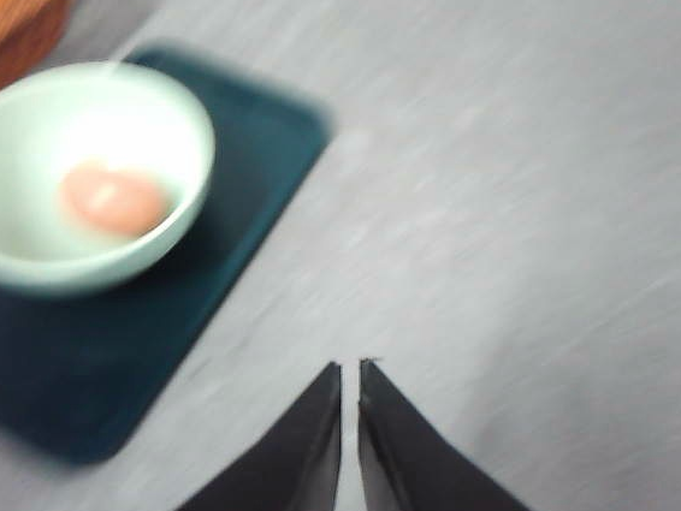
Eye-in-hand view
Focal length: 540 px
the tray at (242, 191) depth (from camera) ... 36 centimeters
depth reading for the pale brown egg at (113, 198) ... 31 centimeters
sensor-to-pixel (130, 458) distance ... 27 centimeters
